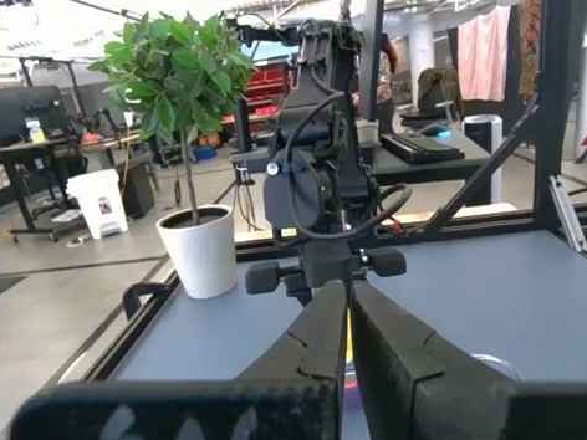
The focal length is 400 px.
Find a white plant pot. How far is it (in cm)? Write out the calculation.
Position in the image: (200, 246)
Edges: (172, 259), (234, 246)
Size in pixels = √((234 - 172)² + (259 - 246)²) = 63 px
Physical size ≈ 10.5 cm
Distance from the camera = focal length · physical size / size in pixels = 400 · 10.5 / 63 = 66.7 cm
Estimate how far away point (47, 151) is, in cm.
392.9
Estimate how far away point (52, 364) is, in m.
2.059
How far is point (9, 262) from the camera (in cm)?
356.4
